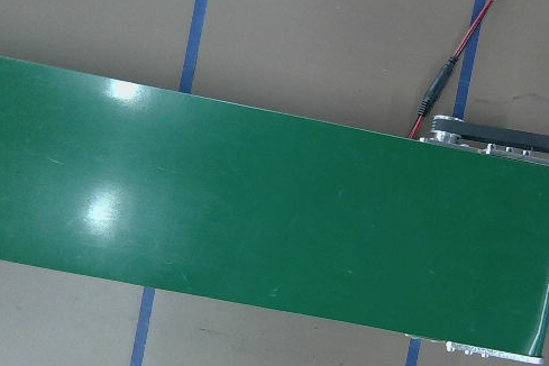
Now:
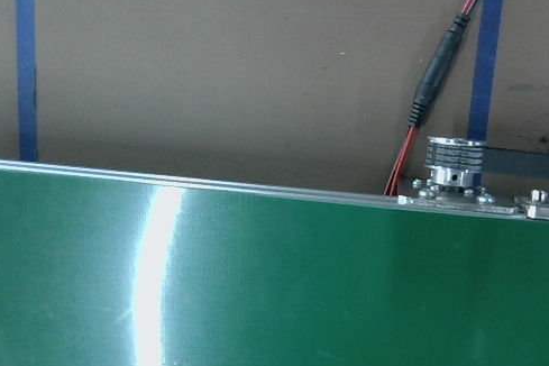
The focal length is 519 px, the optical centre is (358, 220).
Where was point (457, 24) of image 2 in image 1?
[450, 61]
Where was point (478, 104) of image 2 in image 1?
[458, 108]
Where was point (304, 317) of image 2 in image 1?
[363, 199]
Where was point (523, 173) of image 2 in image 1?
[484, 135]
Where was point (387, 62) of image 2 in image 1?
[409, 78]
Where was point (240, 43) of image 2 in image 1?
[326, 56]
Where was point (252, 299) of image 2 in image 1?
[334, 186]
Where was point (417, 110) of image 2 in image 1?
[424, 105]
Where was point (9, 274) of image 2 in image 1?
[193, 160]
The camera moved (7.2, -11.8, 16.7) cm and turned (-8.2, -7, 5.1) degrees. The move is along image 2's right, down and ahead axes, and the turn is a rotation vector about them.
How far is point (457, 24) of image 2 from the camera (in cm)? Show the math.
Same point in image 1: (450, 61)
Lens distortion: small
Without the rotation = (450, 61) rotated by (8.2, 7, -5.1) degrees = (505, -42)
Disparity in y = -42 - 24 = -66 px
Pixels from centre = -42 - 220 = -262 px
Depth = (focal length × move down - pixels from centre × move ahead) / disparity = (519 × (-11.8) - (-262) × 16.7) / (-66) = (-6124.2 - (-4375.4)) / (-66) = -1748.8 / (-66) = 26.5 cm
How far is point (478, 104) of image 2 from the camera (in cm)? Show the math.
Same point in image 1: (458, 108)
Lens distortion: small
Without the rotation = (458, 108) rotated by (8.2, 7, -5.1) degrees = (517, 10)
Disparity in y = 10 - 104 = -94 px
Pixels from centre = 10 - 220 = -210 px
Depth = (focal length × move down - pixels from centre × move ahead) / disparity = (519 × (-11.8) - (-210) × 16.7) / (-94) = (-6124.2 - (-3507)) / (-94) = -2617.2 / (-94) = 27.8 cm
